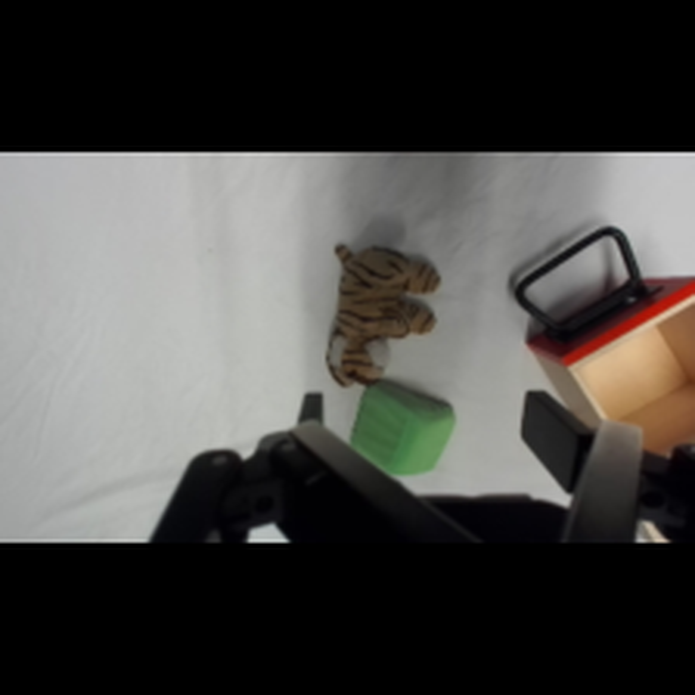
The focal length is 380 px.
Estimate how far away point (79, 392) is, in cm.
42.7
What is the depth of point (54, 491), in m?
0.46
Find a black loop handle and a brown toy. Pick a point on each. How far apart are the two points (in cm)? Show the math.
Black loop handle: at (634, 286), depth ≈ 32.7 cm
Brown toy: at (373, 283), depth ≈ 31.7 cm
Offset in the image plane ≈ 22.8 cm
Depth offset = 32.7 − 31.7 = 1.0 cm
Distance = √(offset in the image plane² + depth offset²) = √(22.8² + 1.0²) = 22.8 cm
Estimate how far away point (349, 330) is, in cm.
34.3
